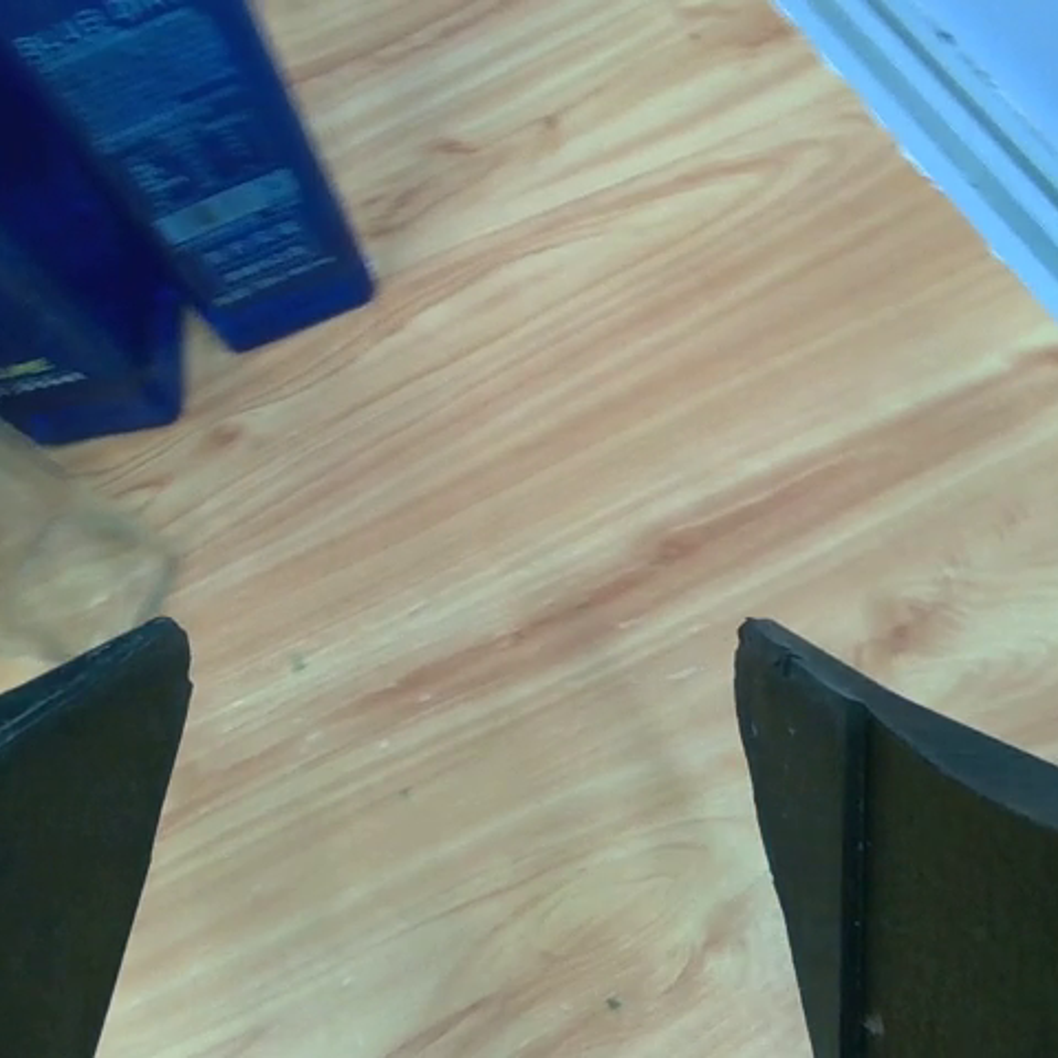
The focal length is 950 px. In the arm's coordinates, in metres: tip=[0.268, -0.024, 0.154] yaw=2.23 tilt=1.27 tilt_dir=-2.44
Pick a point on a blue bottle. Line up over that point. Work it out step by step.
Blue bottle: pixel (153, 67)
Going straight down, the gripper lands at: (553, 778)
Gap right in the image: about -0.081 m
Gap up in the image: about 0.153 m
Image right, in the arm's axes = (cos(yaw), sin(yaw)) = (cos(2.23), sin(2.23)) = (-0.612, 0.790)
Image up, in the arm's axes = (-sin(yaw), cos(yaw)) = (-0.790, -0.612)
Move = gap right * image right + gap up * image up = -0.081 * (-0.612, 0.790) + 0.153 * (-0.790, -0.612) = (-0.071, -0.158) m
Goal = tip + move = (0.268, -0.024) + (-0.071, -0.158) = (0.197, -0.182) m
Length of the move = sqrt((-0.071)^2 + (-0.158)^2) = 0.173 m
Lined up to begin with (within 0.02 m)? 0.173 >= 0.02, so no
